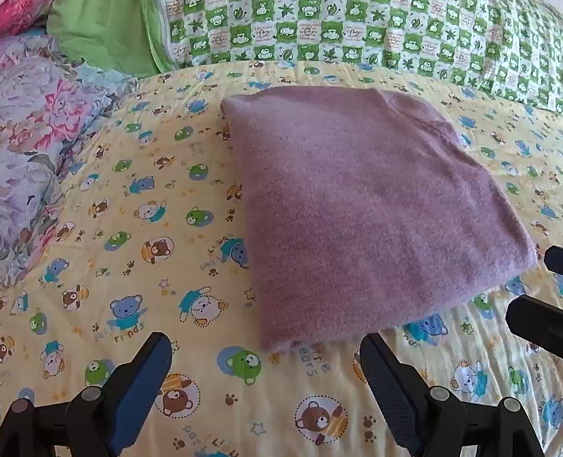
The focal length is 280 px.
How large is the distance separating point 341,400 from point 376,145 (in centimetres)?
20.2

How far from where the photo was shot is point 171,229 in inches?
9.62

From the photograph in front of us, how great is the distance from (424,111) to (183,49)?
425mm

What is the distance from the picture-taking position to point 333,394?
0.146 meters

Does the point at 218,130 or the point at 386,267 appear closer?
the point at 386,267

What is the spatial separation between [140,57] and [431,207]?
546mm

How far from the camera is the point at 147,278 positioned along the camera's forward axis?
0.209 m

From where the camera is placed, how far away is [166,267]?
0.710 ft

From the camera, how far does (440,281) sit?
6.24 inches

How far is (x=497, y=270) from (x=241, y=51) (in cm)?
50.9

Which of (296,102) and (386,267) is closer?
(386,267)

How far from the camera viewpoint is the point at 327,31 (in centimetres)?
41.2

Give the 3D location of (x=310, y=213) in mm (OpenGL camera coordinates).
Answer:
(19, 10, -182)

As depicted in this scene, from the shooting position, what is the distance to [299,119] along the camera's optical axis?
261mm

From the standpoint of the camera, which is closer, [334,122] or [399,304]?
[399,304]

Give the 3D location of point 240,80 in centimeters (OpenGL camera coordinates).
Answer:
(-6.4, 24.7, -41.6)

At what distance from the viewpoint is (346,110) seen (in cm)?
26.9

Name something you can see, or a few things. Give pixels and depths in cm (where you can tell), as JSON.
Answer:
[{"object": "yellow bear-print bedsheet", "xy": [134, 237], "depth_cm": 23.9}, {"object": "green checked quilt", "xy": [362, 13]}, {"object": "purple knitted garment", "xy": [367, 209], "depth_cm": 18.4}]
